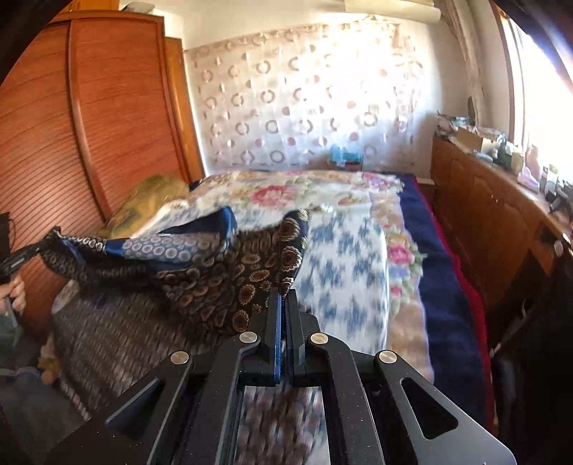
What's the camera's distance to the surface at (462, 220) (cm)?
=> It's about 117.6 centimetres away.
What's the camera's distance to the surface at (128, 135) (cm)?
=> It's about 92.8 centimetres away.
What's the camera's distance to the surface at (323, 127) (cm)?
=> It's about 188.7 centimetres away.
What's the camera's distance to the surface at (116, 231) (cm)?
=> It's about 44.3 centimetres away.
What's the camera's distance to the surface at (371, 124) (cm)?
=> It's about 171.7 centimetres away.
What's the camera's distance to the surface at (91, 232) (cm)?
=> It's about 80.8 centimetres away.
